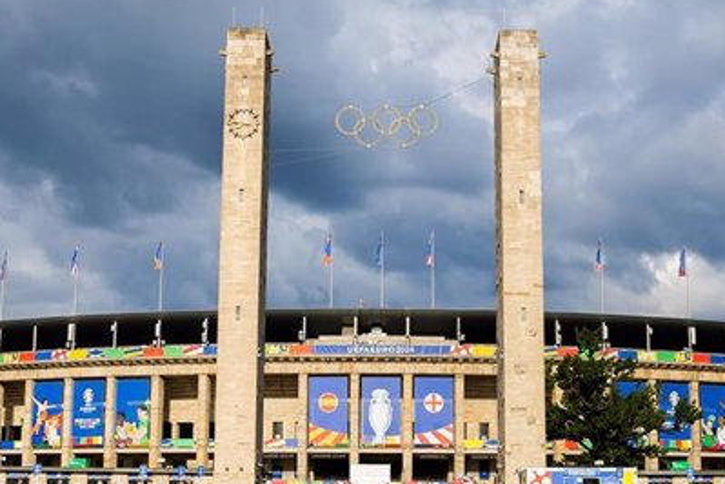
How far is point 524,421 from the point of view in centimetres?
6661

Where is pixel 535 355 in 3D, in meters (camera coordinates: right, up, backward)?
(9.65, -6.34, -67.42)

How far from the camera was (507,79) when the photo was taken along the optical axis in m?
69.9

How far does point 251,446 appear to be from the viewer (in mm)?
66979

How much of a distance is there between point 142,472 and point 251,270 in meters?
14.9

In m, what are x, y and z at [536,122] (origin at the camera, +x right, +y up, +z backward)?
(10.06, 6.87, -69.38)

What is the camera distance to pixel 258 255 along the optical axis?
69.2m

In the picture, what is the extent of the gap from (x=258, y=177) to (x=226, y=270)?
18.7 feet

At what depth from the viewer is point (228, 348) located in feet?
223

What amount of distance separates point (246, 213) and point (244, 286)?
13.9 ft

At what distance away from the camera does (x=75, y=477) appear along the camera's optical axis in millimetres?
64504

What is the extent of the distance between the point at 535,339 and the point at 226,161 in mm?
20429

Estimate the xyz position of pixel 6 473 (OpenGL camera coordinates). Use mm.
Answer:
(-20075, -13055, -68584)

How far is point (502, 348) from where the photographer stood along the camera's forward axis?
224 feet

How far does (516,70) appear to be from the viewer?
70.0 meters

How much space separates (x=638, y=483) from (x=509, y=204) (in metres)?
17.0

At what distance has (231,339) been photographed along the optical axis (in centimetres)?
6809

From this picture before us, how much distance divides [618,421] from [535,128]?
22.2m
